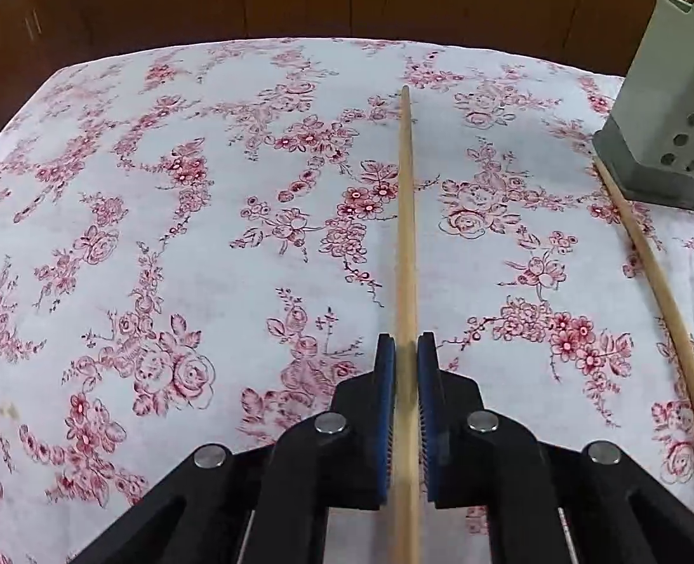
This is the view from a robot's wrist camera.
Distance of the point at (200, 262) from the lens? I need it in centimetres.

15.5

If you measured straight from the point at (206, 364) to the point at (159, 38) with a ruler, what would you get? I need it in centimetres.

157.4

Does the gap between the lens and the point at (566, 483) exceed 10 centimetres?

no

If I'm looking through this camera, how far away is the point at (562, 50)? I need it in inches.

41.6

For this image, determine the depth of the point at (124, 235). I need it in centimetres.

16.4

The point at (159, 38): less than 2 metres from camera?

yes

